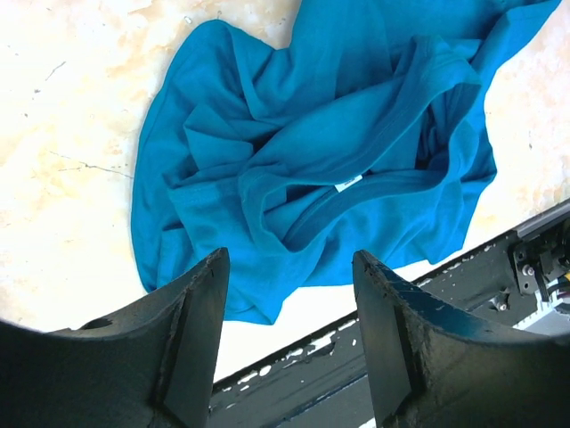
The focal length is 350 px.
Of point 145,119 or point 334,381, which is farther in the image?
point 334,381

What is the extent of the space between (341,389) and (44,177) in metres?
0.327

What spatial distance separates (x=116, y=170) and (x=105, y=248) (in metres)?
0.060

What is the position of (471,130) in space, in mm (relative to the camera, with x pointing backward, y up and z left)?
(-271, 66, -143)

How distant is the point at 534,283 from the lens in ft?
1.378

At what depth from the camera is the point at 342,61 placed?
29.6 cm

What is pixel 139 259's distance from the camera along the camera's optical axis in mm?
272

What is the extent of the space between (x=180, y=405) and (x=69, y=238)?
0.724ft

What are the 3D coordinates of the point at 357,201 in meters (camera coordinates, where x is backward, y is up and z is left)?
(-0.277, 0.010, -0.054)

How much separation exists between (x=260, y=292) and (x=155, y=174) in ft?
0.397

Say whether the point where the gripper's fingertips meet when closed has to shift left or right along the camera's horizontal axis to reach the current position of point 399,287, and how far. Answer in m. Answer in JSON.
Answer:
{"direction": "right", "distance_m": 0.032}

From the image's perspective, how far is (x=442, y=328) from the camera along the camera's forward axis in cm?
7.2

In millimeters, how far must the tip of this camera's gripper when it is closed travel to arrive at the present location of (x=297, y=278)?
141

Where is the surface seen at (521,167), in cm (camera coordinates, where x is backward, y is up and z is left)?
(-40.4, 5.5, -27.2)

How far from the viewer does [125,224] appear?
0.884ft

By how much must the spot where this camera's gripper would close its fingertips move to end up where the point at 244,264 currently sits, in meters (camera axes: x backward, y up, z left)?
(-0.116, -0.019, 0.035)

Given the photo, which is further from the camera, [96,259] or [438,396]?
[96,259]

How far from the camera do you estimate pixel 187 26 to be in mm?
265

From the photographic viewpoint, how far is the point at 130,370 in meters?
0.061

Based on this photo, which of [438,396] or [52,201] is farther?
[52,201]

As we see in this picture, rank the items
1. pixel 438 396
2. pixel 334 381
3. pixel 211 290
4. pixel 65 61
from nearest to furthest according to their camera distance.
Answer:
pixel 438 396, pixel 211 290, pixel 65 61, pixel 334 381

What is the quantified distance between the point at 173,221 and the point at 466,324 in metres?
0.235

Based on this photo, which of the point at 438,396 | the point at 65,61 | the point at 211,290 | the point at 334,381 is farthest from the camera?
the point at 334,381

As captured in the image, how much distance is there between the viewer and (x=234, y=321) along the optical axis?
1.019 feet

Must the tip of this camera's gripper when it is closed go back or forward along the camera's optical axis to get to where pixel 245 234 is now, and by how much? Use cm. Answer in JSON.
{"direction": "forward", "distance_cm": 10.4}

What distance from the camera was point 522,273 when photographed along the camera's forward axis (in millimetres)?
413
